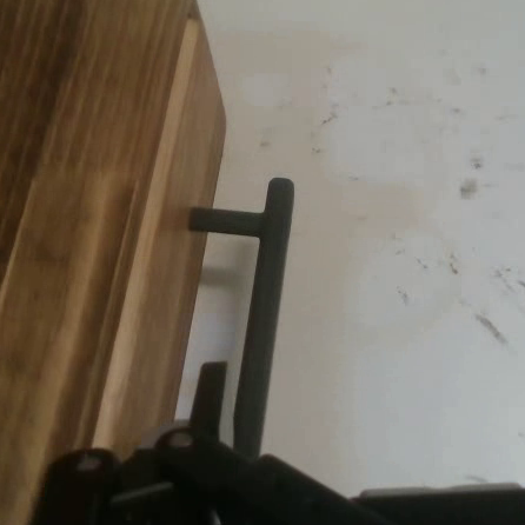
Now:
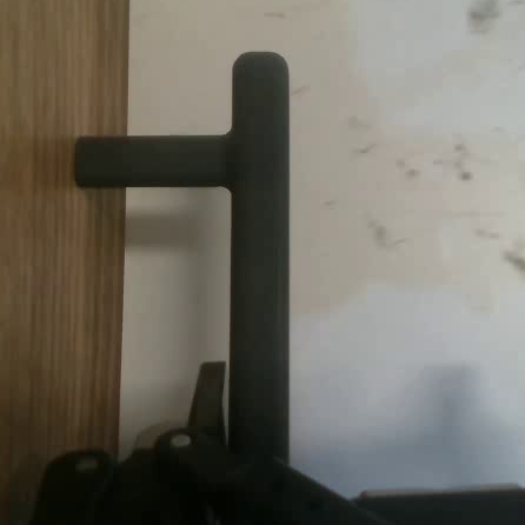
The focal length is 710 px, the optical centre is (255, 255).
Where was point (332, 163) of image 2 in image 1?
[379, 258]
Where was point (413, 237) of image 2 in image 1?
[423, 302]
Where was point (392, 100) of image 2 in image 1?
[415, 228]
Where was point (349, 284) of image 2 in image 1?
[384, 324]
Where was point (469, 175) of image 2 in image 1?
[457, 271]
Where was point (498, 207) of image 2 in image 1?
[472, 290]
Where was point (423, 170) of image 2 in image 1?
[430, 266]
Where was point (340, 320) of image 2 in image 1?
[378, 344]
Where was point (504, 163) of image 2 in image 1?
[477, 267]
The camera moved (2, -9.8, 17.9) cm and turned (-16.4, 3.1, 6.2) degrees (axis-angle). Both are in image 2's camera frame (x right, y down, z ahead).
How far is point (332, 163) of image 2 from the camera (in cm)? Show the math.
Same point in image 1: (379, 258)
Lens distortion: small
Without the rotation = (379, 258) rotated by (16.4, -3.1, -6.2) degrees = (332, 38)
Parallax in y = 38 - 163 = -125 px
Pixels from centre = 38 - 255 = -217 px
Depth = (focal length * move down - pixels from centre * move ahead) / parallax = (710 * (-9.8) - (-217) * 17.9) / (-125) = (-6958 - (-3884.3)) / (-125) = -3073.7 / (-125) = 24.6 cm
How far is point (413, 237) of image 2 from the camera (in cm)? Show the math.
Same point in image 1: (423, 302)
Lens distortion: small
Without the rotation = (423, 302) rotated by (16.4, -3.1, -6.2) degrees = (379, 80)
Parallax in y = 80 - 237 = -157 px
Pixels from centre = 80 - 255 = -175 px
Depth = (focal length * move down - pixels from centre * move ahead) / parallax = (710 * (-9.8) - (-175) * 17.9) / (-157) = (-6958 - (-3132.5)) / (-157) = -3825.5 / (-157) = 24.4 cm
